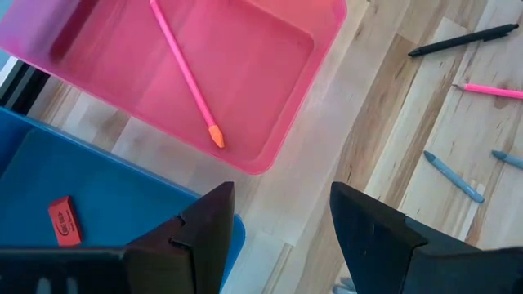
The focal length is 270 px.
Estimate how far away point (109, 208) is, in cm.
27.5
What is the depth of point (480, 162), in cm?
31.1
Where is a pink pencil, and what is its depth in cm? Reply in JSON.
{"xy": [187, 75], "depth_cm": 28.8}
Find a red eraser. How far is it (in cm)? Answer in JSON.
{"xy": [63, 220], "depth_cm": 26.3}
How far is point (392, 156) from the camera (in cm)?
30.3
